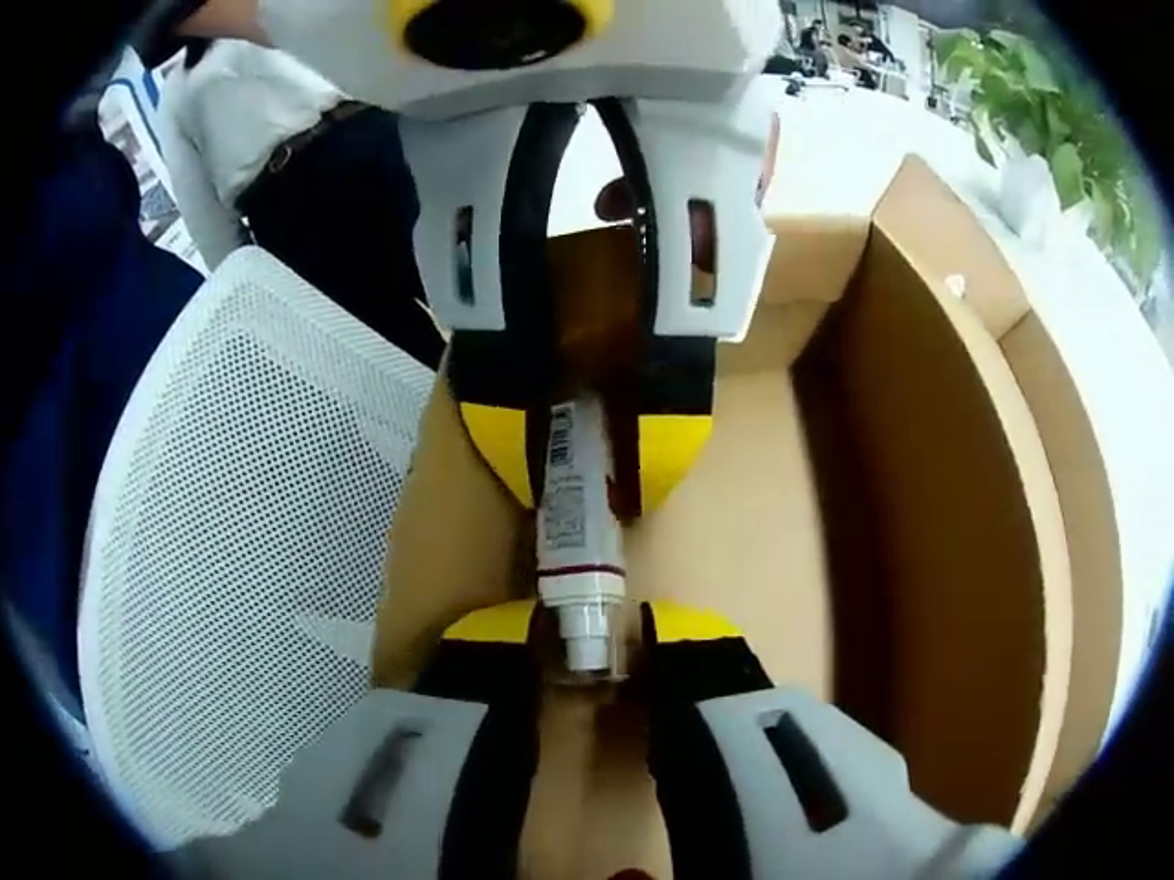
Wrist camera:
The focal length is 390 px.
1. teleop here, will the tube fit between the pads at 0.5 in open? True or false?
false
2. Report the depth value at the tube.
approx. 5.1 in
